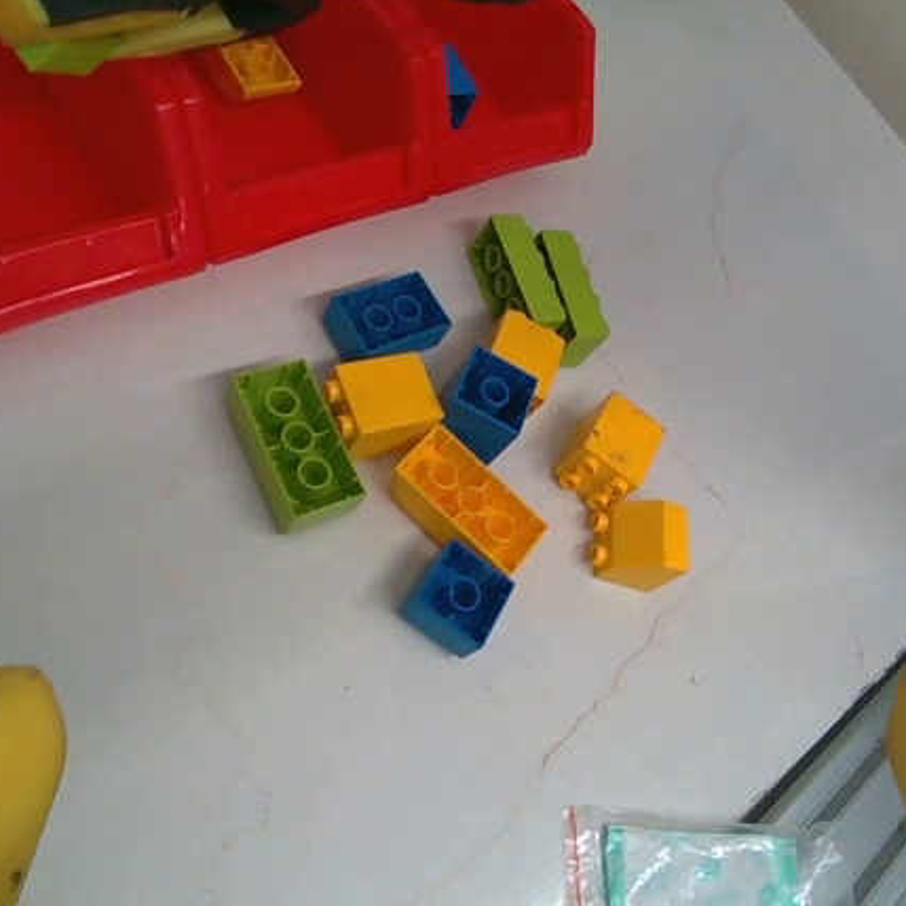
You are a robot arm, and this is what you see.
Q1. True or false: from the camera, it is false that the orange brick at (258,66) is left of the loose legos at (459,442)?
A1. false

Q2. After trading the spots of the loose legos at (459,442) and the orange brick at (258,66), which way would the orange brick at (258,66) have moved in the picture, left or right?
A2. right

